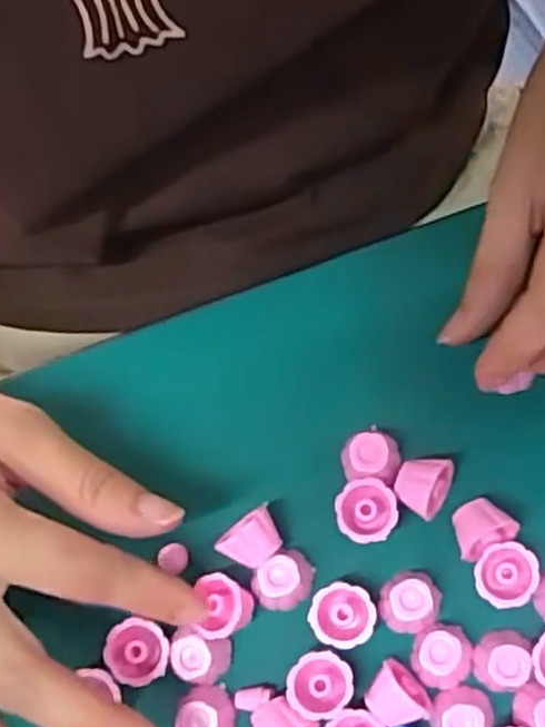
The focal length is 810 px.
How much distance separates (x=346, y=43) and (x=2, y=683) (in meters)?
0.228

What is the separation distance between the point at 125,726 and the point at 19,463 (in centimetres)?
8.1

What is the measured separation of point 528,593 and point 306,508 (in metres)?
0.080

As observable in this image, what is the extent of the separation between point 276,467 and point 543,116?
14.5 centimetres

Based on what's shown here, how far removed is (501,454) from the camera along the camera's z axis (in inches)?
10.65

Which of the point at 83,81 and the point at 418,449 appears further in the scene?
the point at 418,449

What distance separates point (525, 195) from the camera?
261 millimetres

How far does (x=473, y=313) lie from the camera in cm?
26.6

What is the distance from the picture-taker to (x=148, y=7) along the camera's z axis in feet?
0.768

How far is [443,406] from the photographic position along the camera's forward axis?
277mm

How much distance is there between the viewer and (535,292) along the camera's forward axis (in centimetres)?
24.0

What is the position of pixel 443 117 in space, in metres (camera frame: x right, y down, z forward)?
(0.076, -0.105, 0.362)

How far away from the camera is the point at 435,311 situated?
0.932 feet

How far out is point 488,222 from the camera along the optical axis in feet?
0.885

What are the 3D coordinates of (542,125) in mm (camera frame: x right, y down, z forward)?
(87, -74, 260)

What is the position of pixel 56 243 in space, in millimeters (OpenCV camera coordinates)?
(-79, -42, 320)

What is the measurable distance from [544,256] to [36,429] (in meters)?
0.160

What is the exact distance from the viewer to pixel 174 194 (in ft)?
1.070

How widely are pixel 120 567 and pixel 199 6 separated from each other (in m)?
0.158
